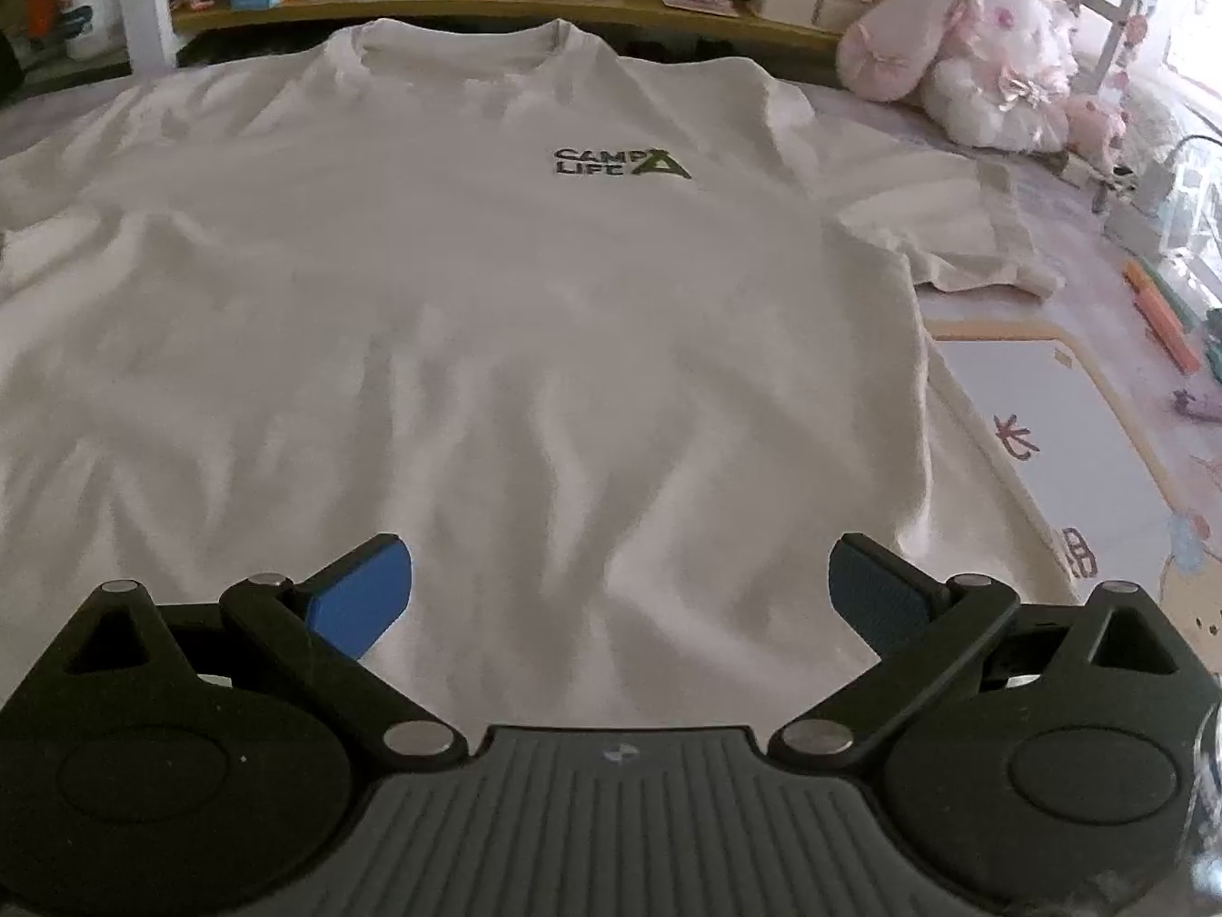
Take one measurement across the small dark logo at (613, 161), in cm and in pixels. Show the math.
True span ~ 7.3 cm
Edge pixels: (553, 160), (680, 163)
Span in pixels = sqrt((680 - 553)**2 + (163 - 160)**2) = 127 px
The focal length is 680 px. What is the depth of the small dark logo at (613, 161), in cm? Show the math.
Distance from the camera = focal length * true span / span in pixels = 680 * 7.3 / 127 = 39.1 cm
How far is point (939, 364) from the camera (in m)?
0.29
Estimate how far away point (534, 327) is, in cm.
27.3
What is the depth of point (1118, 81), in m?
0.53
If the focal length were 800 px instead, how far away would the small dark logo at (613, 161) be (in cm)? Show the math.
Distance from the camera = focal length * true span / span in pixels = 800 * 7.3 / 127 = 46.0 cm
